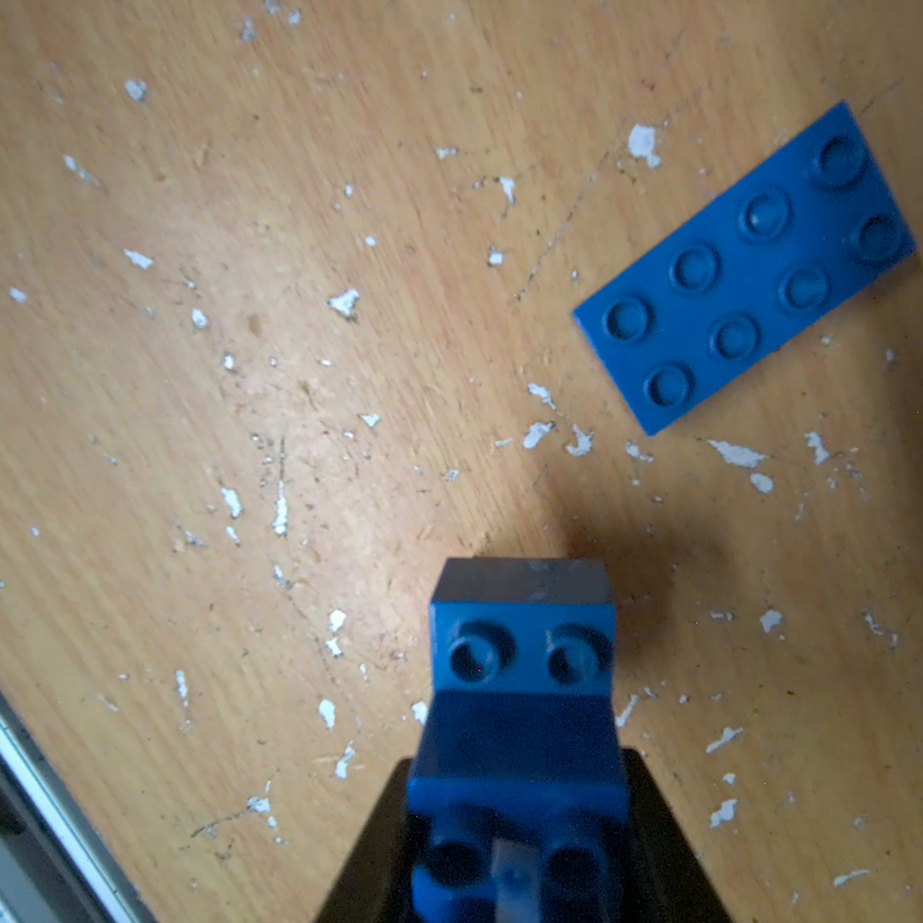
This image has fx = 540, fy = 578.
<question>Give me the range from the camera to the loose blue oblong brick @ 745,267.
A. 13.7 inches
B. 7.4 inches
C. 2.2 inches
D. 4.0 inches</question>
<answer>D.</answer>
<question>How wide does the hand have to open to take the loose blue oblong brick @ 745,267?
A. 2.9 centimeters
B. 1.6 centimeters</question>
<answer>A.</answer>
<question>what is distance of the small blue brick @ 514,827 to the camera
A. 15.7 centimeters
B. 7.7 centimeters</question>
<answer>B.</answer>
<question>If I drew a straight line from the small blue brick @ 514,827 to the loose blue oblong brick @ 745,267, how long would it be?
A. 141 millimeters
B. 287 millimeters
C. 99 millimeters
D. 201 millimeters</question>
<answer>C.</answer>
